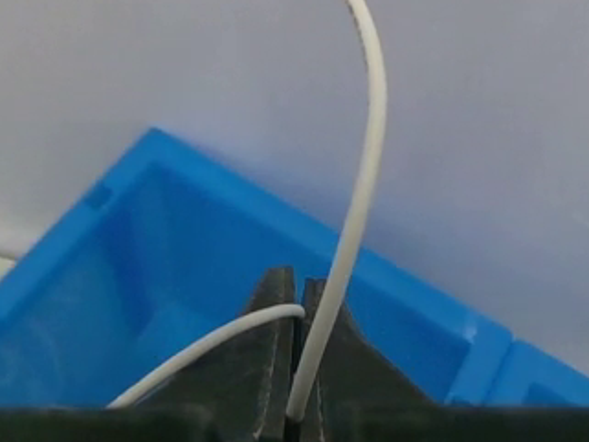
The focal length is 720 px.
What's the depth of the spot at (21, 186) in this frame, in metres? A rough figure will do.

~0.32 metres

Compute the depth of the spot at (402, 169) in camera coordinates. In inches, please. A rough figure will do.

~10 inches

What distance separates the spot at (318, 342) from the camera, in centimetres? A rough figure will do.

~10 centimetres

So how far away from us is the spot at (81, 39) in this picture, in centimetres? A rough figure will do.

~23 centimetres

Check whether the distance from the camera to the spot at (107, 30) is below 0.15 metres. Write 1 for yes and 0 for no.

0

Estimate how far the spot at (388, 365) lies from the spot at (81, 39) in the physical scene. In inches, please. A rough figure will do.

~7 inches

